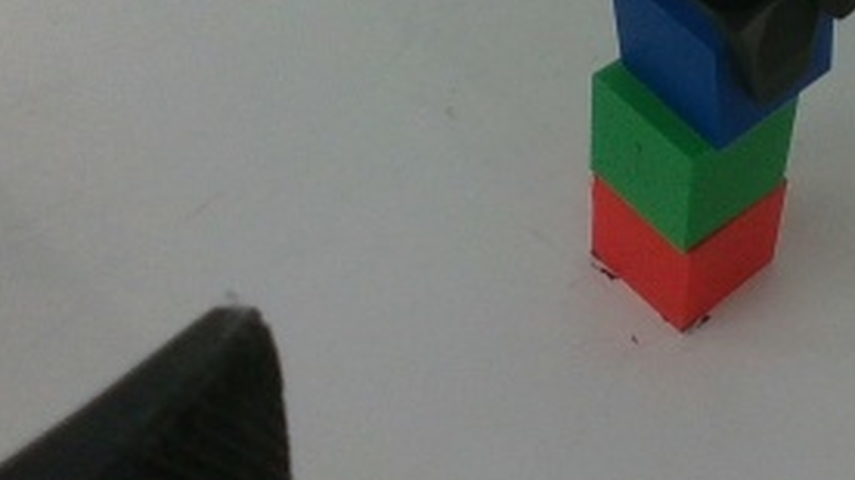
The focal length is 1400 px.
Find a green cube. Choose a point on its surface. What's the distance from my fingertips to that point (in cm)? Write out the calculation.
Where the fingertips would meet: pixel (716, 414), depth: about 11.9 cm
Green cube: pixel (689, 184), depth: about 44.9 cm
Forward = object depth - fingertip depth = 44.9 - 11.9 = 33.0 cm
Right of the fingertips: about 1.0 cm
Down from the fingertips: about 1.4 cm
Straight-line distance = sqrt(forward^2 + right^2 + down^2) = sqrt(33.0^2 + 1.0^2 + 1.4^2) = 33.0 cm
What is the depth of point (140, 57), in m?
0.59
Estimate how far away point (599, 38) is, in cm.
61.0
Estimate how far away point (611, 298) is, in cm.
52.2
